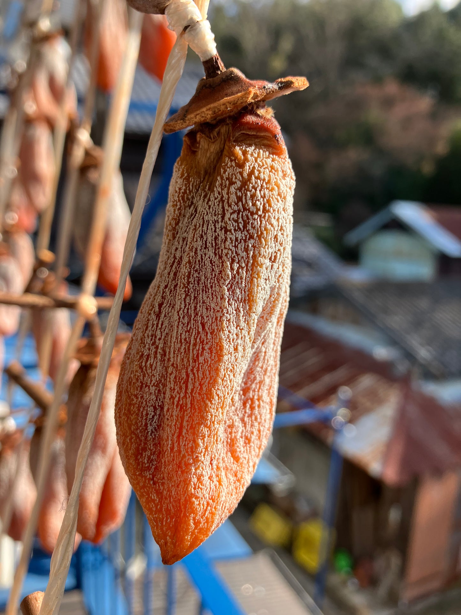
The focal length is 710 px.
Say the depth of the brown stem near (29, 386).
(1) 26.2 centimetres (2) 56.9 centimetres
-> 1
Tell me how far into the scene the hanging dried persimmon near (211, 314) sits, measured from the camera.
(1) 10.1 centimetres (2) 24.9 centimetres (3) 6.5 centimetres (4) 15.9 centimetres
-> 4
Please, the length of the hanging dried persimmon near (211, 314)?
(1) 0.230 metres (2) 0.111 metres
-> 2
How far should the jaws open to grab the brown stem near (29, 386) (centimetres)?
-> 0.5 centimetres
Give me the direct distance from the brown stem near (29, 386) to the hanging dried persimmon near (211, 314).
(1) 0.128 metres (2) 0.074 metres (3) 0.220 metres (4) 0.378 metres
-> 1
